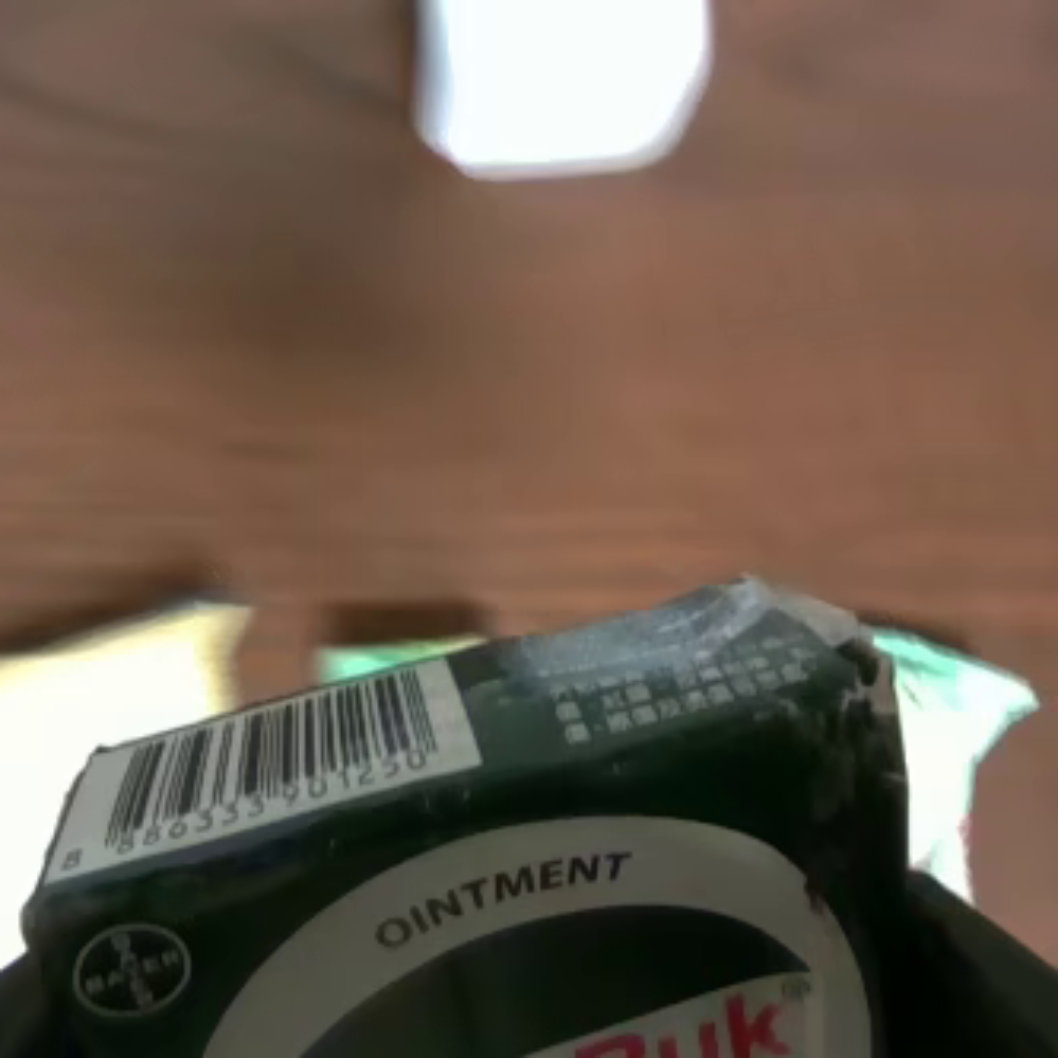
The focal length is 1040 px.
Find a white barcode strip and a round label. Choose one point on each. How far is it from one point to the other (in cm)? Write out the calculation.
White barcode strip: pixel (366, 735), depth ≈ 7.9 cm
Round label: pixel (586, 973), depth ≈ 7.4 cm
Gap in the image plane ≈ 2.3 cm
Depth gap = 7.9 − 7.4 = 0.5 cm
Straight-line distance = √(gap in the image plane² + depth gap²) = √(2.3² + 0.5²) = 2.4 cm
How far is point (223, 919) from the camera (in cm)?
6.9
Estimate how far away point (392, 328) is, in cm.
34.9
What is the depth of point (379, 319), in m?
0.35
